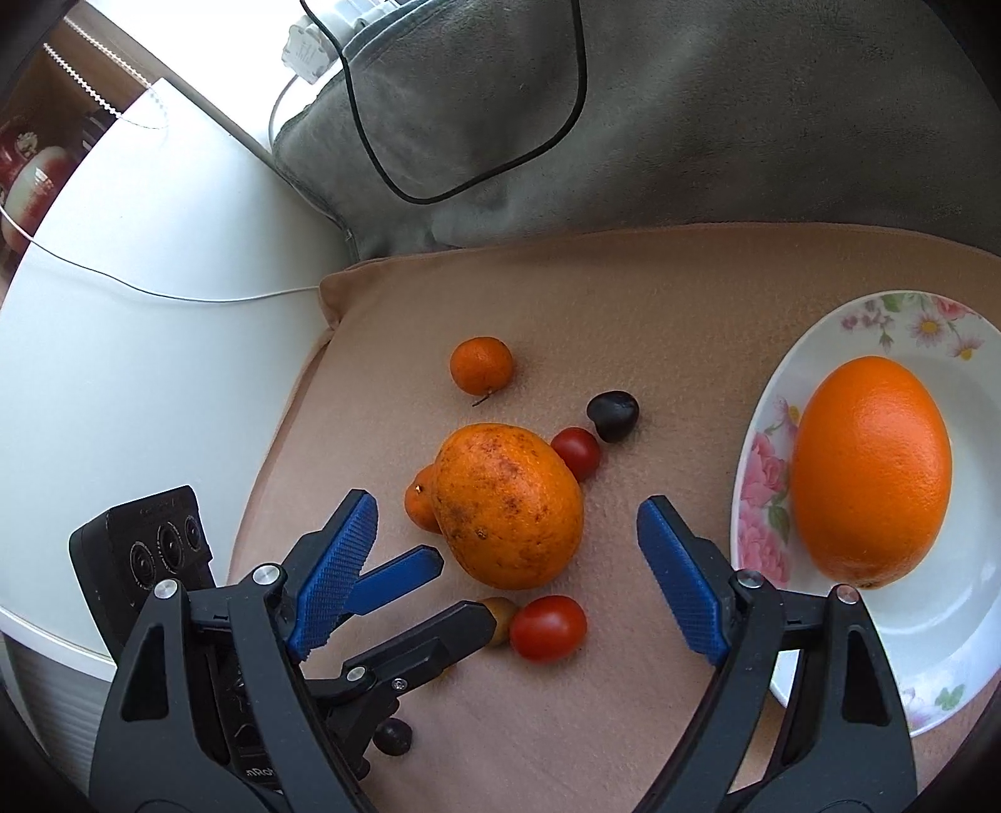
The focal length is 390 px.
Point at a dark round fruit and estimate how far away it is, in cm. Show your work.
Pixel: (613, 410)
Edge pixels: (603, 393), (627, 435)
Span in the image = sqrt((627 - 603)^2 + (435 - 393)^2) = 48 px
Physical span: about 2.3 cm
Distance from the camera = focal length * physical span / span in the image = 390 * 2.3 / 48 = 18.7 cm
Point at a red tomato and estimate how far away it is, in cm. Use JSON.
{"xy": [550, 628], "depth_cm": 13.4}
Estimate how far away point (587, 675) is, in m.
0.134
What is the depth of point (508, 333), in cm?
25.6
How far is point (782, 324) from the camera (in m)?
0.153
